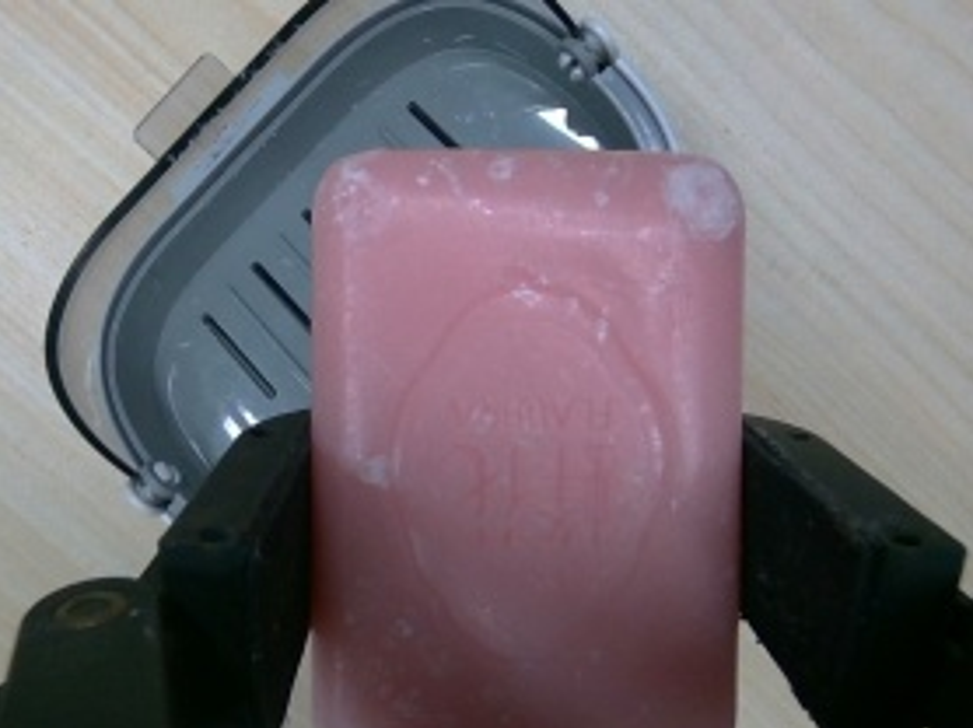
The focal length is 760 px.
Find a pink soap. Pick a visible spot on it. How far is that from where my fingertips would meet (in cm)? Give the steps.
Where the fingertips would meet: pixel (513, 463), depth ~ 11.2 cm
Pink soap: pixel (530, 271), depth ~ 8.4 cm
Ahead = object depth - fingertip depth = 8.4 - 11.2 = -2.8 cm
Right of the fingertips ~ 0.0 cm
Down from the fingertips ~ -2.3 cm
Distance = sqrt(ahead**2 + right**2 + down**2) = sqrt((-2.8)**2 + 0.0**2 + (-2.3)**2) = 3.6 cm
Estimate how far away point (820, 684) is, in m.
0.08
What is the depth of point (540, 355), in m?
0.08
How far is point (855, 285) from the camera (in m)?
0.20
